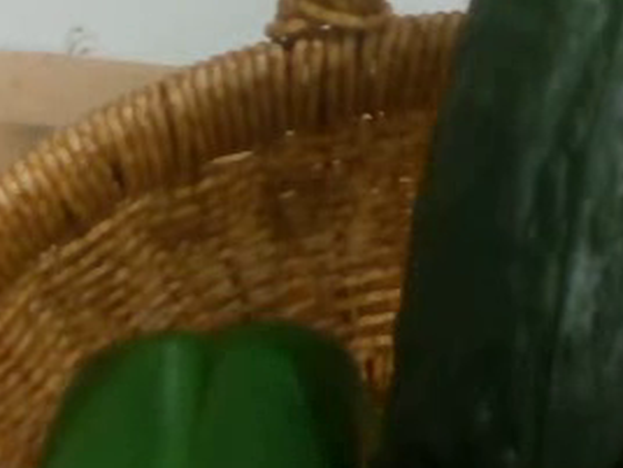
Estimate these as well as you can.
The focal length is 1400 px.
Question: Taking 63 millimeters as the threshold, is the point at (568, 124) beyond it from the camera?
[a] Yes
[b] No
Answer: [a] Yes

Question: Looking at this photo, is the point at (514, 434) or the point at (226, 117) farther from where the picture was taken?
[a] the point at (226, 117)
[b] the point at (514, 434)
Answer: [a] the point at (226, 117)

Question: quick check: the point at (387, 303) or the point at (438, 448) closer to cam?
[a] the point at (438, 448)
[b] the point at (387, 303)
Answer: [a] the point at (438, 448)

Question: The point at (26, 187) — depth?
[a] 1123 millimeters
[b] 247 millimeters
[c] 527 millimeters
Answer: [b] 247 millimeters

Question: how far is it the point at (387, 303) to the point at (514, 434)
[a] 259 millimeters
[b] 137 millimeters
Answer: [b] 137 millimeters

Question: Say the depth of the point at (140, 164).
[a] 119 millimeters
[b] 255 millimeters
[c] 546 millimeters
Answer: [b] 255 millimeters

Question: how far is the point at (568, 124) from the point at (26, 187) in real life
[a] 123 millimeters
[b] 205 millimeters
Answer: [a] 123 millimeters

